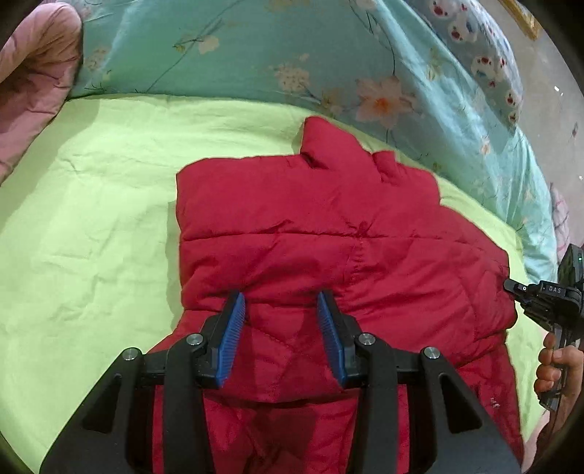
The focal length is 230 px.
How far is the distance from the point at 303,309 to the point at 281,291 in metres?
0.018

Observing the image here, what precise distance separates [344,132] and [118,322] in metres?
0.314

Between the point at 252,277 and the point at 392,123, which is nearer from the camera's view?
the point at 252,277

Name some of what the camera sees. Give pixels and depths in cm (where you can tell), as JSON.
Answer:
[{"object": "cartoon-print pillow", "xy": [475, 47]}, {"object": "red quilted jacket", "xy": [329, 226]}, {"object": "pink quilt", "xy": [33, 73]}, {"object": "lime-green sheet", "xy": [91, 219], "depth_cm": 15.9}, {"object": "teal floral quilt", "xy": [256, 55], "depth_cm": 22.6}]

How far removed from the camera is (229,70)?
0.797 feet

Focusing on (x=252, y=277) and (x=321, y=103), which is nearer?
(x=252, y=277)

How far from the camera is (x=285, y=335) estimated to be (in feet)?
0.405

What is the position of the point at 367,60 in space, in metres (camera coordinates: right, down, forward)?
(0.119, -0.247, 0.221)

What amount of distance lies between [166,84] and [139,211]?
0.722 feet

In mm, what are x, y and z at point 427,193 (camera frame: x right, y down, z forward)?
(210, -66, 268)

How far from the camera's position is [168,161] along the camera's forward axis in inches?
8.58

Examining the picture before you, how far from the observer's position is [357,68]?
0.235 metres

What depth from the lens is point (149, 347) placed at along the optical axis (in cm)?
13.1

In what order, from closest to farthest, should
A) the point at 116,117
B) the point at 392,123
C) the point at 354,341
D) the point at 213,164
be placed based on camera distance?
1. the point at 354,341
2. the point at 213,164
3. the point at 116,117
4. the point at 392,123

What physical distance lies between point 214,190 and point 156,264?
0.082 m

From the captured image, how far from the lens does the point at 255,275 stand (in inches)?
5.02

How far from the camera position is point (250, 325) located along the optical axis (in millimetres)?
126

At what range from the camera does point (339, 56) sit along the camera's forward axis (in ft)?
0.730
